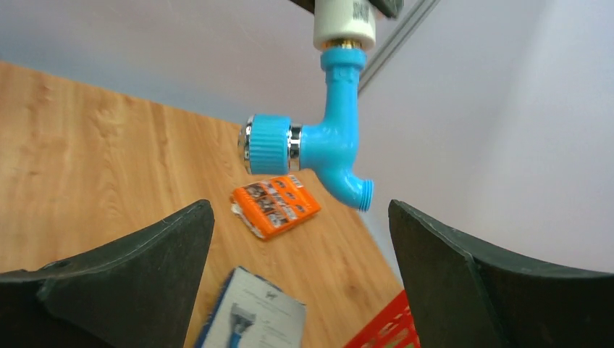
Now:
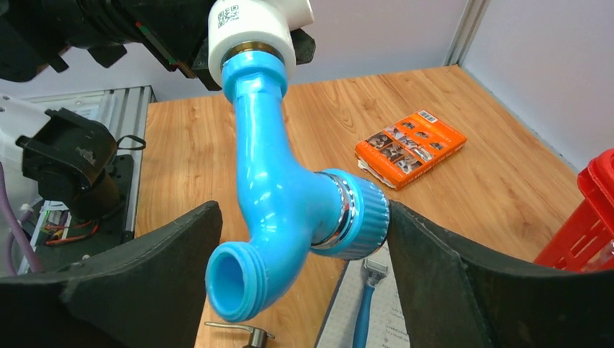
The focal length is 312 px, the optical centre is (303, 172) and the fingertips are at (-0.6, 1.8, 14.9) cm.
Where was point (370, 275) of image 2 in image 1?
[238, 322]
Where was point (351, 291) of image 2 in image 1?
[219, 337]
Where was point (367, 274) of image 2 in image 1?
[235, 321]
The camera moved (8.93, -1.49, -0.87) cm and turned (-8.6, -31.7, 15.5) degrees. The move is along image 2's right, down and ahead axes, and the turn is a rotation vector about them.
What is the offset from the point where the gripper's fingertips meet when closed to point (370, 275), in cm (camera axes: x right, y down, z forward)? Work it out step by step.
In image 1: (238, 322)
Lens distortion: small
Corrected for the turn = (238, 322) rotated by (8.6, 31.7, -15.5) degrees = (451, 264)
Parallax in x = 451 - 370 = 81 px
Pixels from centre = 451 - 303 = 148 px
Depth = (focal length · move right - pixels from centre · move ahead) / parallax = (312 · 8.93 - 148 · (-0.87)) / 81 = (2786.16 - (-128.76)) / 81 = 2914.92 / 81 = 36.0 cm
Right of the camera = (x - centre x) · depth / focal length = (370 - 303) · 36.0 / 312 = 7.7 cm
Down from the camera = (y - centre y) · depth / focal length = (275 - 172) · 36.0 / 312 = 11.9 cm
From the fingertips = (right, down, depth) - fingertips = (7.7, 11.9, 36.0) - (-0.6, 1.8, 14.9) = (8.3, 10.1, 21.1) cm
Between the fingers? no
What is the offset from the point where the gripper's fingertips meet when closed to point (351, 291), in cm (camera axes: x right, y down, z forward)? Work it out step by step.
In image 1: (219, 337)
Lens distortion: small
Corrected for the turn = (219, 337) rotated by (8.6, 31.7, -15.5) degrees = (435, 279)
Parallax in x = 435 - 351 = 84 px
Pixels from centre = 435 - 303 = 132 px
Depth = (focal length · move right - pixels from centre · move ahead) / parallax = (312 · 8.93 - 132 · (-0.87)) / 84 = (2786.16 - (-114.84)) / 84 = 2901 / 84 = 34.5 cm
Right of the camera = (x - centre x) · depth / focal length = (351 - 303) · 34.5 / 312 = 5.3 cm
Down from the camera = (y - centre y) · depth / focal length = (291 - 172) · 34.5 / 312 = 13.2 cm
From the fingertips = (right, down, depth) - fingertips = (5.3, 13.2, 34.5) - (-0.6, 1.8, 14.9) = (5.9, 11.4, 19.6) cm
Between the fingers? no
